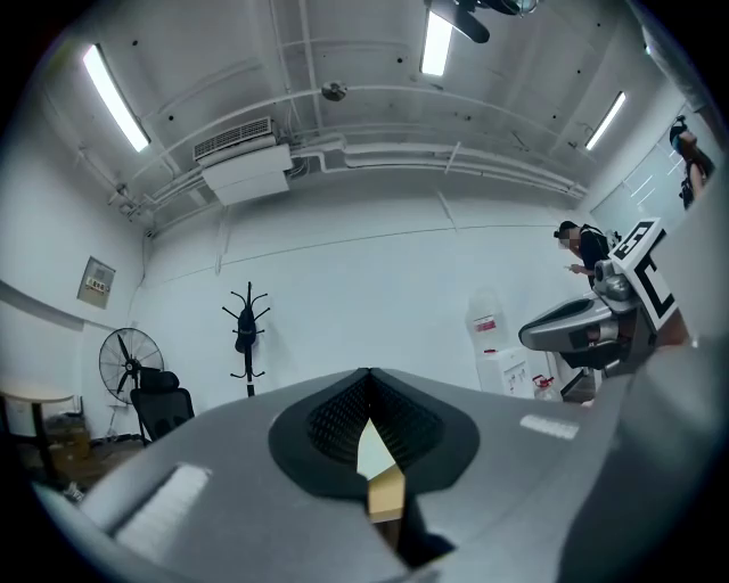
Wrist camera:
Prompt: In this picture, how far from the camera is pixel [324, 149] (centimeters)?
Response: 129.5 centimeters from the camera.

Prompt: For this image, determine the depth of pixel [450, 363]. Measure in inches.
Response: I'd estimate 47.4 inches.

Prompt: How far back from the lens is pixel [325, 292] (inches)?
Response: I'd say 54.7 inches.

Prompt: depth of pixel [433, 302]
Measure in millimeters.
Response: I'd estimate 1376 millimeters.

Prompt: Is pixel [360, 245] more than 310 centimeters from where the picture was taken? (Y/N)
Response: N

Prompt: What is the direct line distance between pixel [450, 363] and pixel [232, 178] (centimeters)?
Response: Somewhere around 258.3 centimeters.

